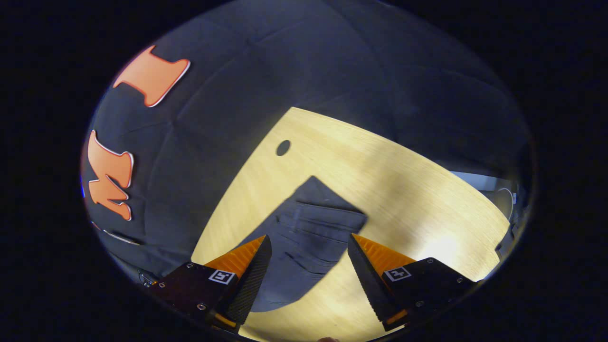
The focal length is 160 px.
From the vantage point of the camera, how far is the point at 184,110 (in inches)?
10.40

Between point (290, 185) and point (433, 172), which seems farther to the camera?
point (290, 185)

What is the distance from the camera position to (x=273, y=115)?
1.494 feet

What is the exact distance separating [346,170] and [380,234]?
0.447ft

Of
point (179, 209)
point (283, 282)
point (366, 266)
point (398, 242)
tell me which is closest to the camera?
point (366, 266)

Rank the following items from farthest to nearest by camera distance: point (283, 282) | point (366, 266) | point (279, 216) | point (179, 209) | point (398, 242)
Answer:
1. point (179, 209)
2. point (279, 216)
3. point (283, 282)
4. point (398, 242)
5. point (366, 266)

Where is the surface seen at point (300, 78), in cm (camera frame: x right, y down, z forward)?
(-1.2, -35.5, 39.6)

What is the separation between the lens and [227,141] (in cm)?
41.1

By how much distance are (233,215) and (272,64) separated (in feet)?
1.770

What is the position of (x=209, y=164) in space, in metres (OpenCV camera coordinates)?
(-0.302, -0.039, 0.416)

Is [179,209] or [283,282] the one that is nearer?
[283,282]

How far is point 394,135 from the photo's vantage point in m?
0.581

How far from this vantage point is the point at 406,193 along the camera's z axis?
0.181 metres

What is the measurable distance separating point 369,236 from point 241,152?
1.489 ft

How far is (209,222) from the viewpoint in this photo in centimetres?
54.0

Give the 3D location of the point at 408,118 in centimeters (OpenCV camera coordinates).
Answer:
(44.0, -27.2, 49.4)

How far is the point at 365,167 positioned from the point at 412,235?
0.145m

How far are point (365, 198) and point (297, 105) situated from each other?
432mm

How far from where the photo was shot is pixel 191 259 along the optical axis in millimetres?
591

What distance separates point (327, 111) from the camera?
515mm

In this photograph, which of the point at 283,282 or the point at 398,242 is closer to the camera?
the point at 398,242

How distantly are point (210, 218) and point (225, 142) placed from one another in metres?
0.390

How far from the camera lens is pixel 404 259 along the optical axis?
7.5cm
